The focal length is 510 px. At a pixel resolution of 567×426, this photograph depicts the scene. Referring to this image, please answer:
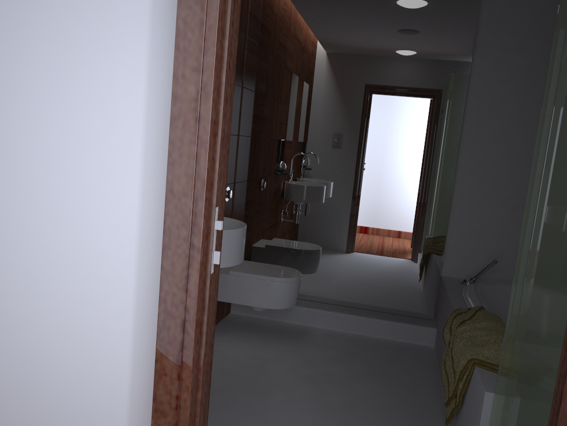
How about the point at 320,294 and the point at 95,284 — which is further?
the point at 320,294

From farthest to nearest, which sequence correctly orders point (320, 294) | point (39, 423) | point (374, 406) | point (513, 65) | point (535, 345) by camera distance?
point (320, 294)
point (513, 65)
point (374, 406)
point (535, 345)
point (39, 423)

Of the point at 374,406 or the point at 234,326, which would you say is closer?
the point at 374,406

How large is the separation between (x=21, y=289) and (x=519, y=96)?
124 inches

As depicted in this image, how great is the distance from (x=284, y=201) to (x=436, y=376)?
1539 mm

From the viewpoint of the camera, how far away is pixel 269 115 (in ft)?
12.0

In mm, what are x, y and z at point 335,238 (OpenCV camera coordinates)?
(369, 179, 3649)

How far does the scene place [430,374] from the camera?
9.80ft

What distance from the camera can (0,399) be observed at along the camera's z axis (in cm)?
120

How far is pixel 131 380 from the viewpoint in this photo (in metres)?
1.12

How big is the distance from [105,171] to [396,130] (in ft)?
8.86

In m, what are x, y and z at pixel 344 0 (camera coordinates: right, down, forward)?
(0.41, -1.43, 3.44)

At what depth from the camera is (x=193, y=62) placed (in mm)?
949

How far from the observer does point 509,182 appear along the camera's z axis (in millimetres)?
3380

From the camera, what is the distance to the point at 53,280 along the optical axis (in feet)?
3.70

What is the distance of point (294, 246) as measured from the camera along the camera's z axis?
3.72m

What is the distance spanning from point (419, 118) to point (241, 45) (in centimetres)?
127

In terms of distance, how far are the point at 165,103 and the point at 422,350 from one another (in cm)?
282

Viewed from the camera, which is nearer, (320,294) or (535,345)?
(535,345)

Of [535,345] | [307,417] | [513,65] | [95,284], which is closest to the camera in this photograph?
[95,284]

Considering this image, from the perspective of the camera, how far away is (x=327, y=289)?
371cm

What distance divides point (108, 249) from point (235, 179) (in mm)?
2375

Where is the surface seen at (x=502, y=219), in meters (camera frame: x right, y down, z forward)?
(1.46, 0.04, 3.42)
